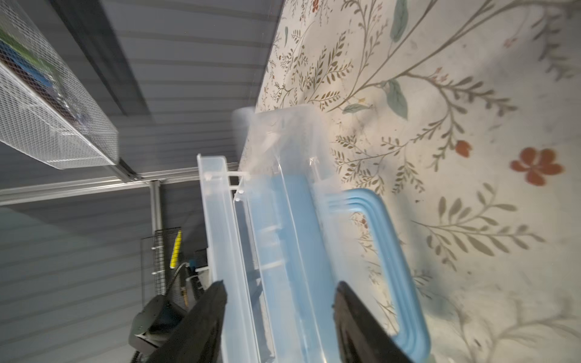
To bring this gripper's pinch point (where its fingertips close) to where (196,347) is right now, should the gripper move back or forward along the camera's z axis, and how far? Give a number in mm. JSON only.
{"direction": "back", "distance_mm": 32}

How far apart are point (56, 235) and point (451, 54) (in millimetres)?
1172

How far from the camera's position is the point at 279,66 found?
37.1 cm

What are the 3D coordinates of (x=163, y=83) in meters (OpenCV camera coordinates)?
(-0.268, -0.202, 0.470)

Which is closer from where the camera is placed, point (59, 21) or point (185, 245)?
point (59, 21)

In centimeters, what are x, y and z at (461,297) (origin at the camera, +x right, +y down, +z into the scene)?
(12.3, 7.6, 13.7)

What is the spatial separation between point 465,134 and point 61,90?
0.520m

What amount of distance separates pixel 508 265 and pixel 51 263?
1164mm

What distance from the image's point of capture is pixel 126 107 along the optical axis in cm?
51.3

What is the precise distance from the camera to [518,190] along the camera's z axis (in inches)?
4.17

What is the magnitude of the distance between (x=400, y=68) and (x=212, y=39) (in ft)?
1.237

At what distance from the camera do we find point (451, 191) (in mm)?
135

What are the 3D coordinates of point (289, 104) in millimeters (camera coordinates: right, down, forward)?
(17, -117, 351)

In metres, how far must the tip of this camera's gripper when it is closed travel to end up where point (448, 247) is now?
0.127

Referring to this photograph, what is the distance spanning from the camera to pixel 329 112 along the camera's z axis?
249 mm

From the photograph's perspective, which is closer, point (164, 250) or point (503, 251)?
point (503, 251)

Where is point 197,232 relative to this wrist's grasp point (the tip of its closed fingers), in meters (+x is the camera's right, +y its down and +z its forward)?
(-0.366, 0.180, 0.811)

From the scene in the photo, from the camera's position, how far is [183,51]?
1.341 feet

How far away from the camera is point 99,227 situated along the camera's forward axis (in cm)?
80.6

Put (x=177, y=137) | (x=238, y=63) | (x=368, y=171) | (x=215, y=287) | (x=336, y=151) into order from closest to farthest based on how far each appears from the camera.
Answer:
1. (x=215, y=287)
2. (x=368, y=171)
3. (x=336, y=151)
4. (x=238, y=63)
5. (x=177, y=137)

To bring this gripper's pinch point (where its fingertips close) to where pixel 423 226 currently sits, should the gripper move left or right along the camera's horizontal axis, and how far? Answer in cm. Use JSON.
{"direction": "right", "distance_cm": 11.1}

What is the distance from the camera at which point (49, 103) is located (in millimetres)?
304

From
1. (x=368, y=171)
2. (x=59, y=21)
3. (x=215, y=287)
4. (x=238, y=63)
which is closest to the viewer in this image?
(x=215, y=287)

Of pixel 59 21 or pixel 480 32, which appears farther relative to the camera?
pixel 59 21

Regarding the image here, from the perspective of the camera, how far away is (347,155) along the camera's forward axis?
0.227 meters

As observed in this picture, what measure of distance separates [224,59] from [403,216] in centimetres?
45.4

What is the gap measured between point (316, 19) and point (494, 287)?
0.940ft
